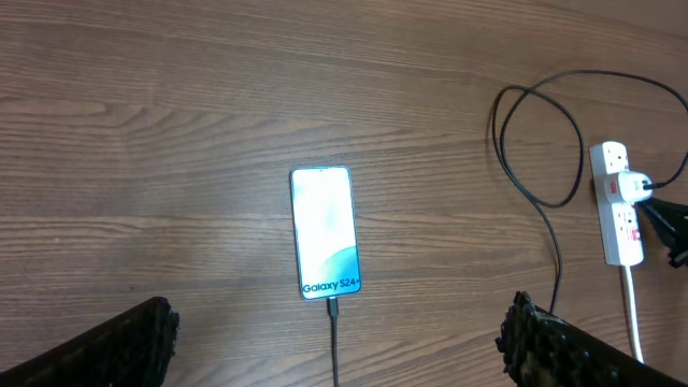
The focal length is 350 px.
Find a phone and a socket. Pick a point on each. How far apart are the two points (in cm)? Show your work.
Phone: pixel (320, 183), depth ≈ 43.3 cm
Socket: pixel (621, 242), depth ≈ 56.3 cm
Offset across the image ≈ 49.0 cm
Depth offset = 56.3 − 43.3 = 13.0 cm
Total distance = √(offset across the image² + depth offset²) = √(49.0² + 13.0²) = 50.7 cm
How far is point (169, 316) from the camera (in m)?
0.094
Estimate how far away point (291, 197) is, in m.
0.427
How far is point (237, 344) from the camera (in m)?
0.387
